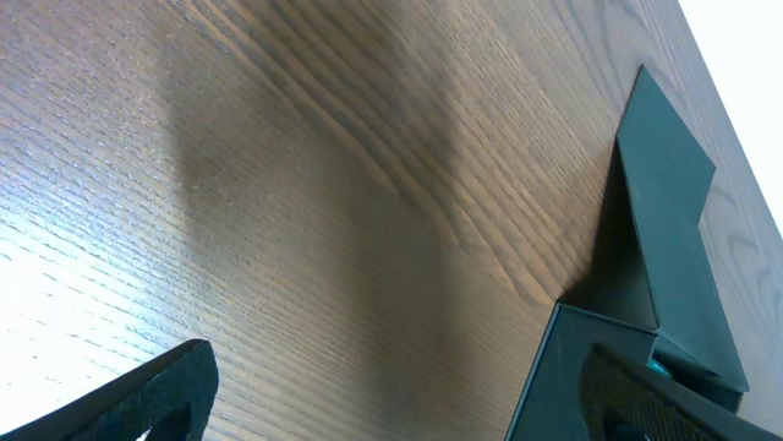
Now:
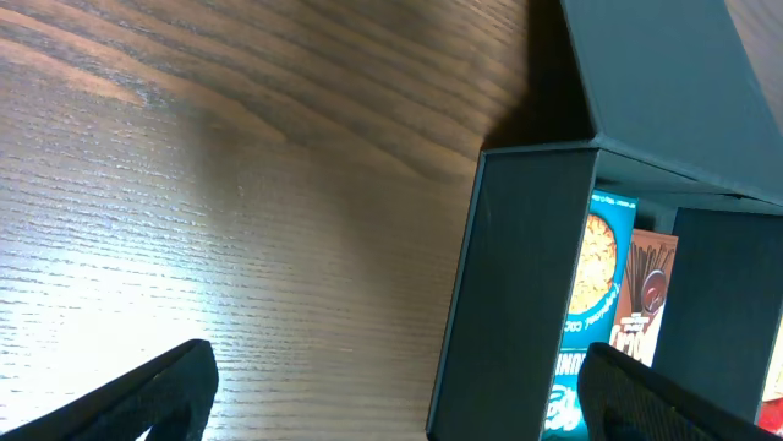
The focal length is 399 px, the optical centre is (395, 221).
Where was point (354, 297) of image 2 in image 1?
[454, 367]
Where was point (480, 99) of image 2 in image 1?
[564, 257]
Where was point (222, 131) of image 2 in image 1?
[428, 225]
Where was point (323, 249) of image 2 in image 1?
[450, 325]
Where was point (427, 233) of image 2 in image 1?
[508, 335]
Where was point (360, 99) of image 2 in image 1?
[503, 232]
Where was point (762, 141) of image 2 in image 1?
[719, 341]
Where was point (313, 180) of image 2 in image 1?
[462, 275]
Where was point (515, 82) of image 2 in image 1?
[582, 250]
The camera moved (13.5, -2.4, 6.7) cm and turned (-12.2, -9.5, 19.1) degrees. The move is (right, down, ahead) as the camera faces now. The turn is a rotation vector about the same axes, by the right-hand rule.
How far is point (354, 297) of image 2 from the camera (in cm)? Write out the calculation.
Same point in image 1: (454, 367)
Lens distortion: small
Corrected for the turn = (454, 367) rotated by (12.2, 9.5, -19.1) degrees = (550, 244)
Shift in x = 550 - 354 = 196 px
Pixels from centre = 550 - 395 = 155 px
Depth = (focal length * move right - pixels from centre * move ahead) / shift = (399 * 13.5 - 155 * 6.7) / 196 = (5386.5 - 1038.5) / 196 = 4348 / 196 = 22.2 cm
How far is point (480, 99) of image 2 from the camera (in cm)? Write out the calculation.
Same point in image 1: (564, 257)
Lens distortion: small
Corrected for the turn = (564, 257) rotated by (12.2, 9.5, -19.1) degrees = (640, 97)
Shift in x = 640 - 480 = 160 px
Pixels from centre = 640 - 395 = 245 px
Depth = (focal length * move right - pixels from centre * move ahead) / shift = (399 * 13.5 - 245 * 6.7) / 160 = (5386.5 - 1641.5) / 160 = 3745 / 160 = 23.4 cm
